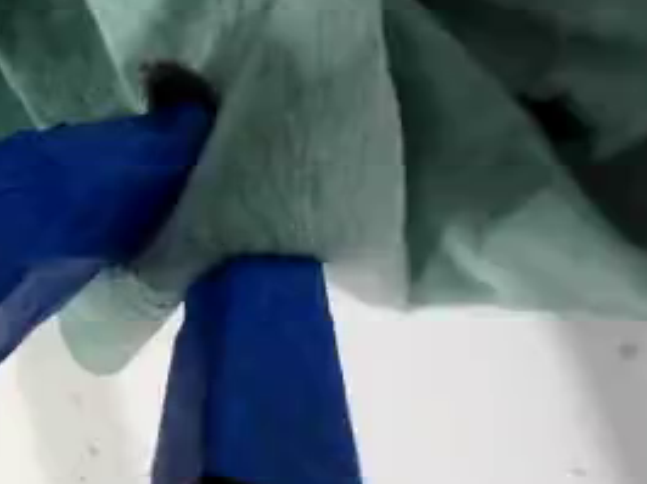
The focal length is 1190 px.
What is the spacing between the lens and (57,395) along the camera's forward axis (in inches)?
14.09

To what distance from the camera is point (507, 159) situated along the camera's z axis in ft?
0.58

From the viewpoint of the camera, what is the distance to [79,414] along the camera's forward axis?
355 millimetres

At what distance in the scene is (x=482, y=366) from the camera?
28.0 cm

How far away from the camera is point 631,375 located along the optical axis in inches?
10.34

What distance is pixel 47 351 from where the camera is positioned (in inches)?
14.05

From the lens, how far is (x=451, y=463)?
29.0 cm

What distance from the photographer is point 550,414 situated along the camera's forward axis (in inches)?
10.80

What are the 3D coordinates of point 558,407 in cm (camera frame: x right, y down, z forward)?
(5.2, 3.7, 27.3)

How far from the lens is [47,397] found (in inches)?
14.20
